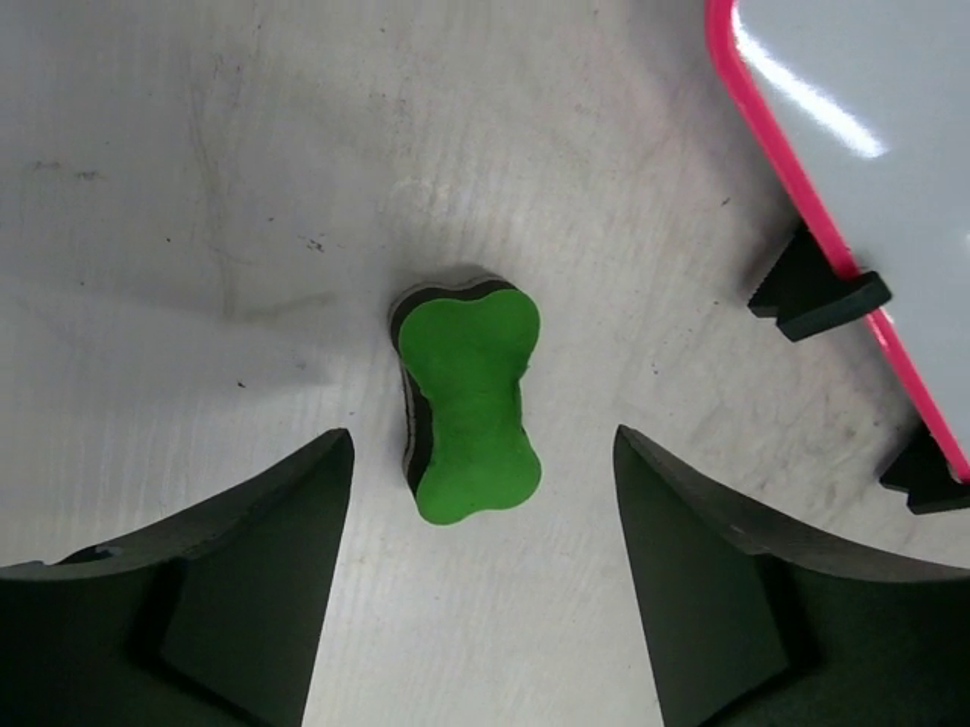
| the pink strip horizontal side vs hand | Right. |
| gripper advance needed to reach the pink strip | 6 cm. |
| the green eraser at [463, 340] offset from the jaw tips along pointing direction | 3 cm. |
